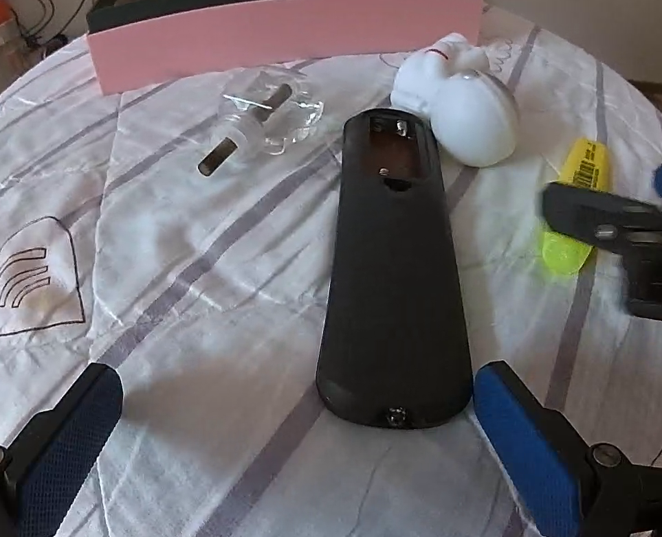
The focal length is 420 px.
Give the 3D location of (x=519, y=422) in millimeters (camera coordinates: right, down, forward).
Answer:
(43, 35, 85)

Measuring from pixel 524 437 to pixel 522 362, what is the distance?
0.145ft

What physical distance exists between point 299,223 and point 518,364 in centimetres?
9.3

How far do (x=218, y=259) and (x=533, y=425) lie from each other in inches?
4.43

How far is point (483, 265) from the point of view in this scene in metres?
0.148

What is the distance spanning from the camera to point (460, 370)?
0.367ft

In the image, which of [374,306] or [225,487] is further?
[374,306]

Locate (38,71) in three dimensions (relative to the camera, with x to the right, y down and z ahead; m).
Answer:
(-0.240, -0.163, 0.261)

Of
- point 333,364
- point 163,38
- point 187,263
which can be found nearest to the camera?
point 333,364

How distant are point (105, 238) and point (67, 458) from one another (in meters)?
0.099

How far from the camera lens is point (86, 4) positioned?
3.116 feet

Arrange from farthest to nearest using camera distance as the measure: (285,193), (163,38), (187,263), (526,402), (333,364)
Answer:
1. (163,38)
2. (285,193)
3. (187,263)
4. (333,364)
5. (526,402)

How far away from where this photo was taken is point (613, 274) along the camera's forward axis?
146 mm

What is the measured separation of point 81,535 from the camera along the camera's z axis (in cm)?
8.4

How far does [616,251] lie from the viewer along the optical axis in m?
0.111

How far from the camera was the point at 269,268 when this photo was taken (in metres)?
0.144

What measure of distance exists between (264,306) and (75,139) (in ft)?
0.510

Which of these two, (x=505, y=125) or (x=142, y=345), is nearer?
(x=142, y=345)

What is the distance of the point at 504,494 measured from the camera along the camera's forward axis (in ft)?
0.317

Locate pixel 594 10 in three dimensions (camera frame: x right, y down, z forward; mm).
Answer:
(1324, -1211, 1478)

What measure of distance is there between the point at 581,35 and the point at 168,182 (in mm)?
2210

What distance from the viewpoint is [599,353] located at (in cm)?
12.3
